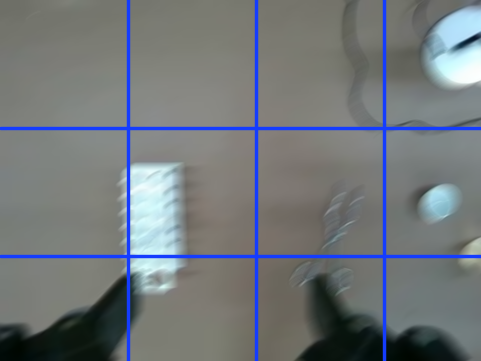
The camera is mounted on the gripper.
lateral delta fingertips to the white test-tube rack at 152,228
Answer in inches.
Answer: left 6.0
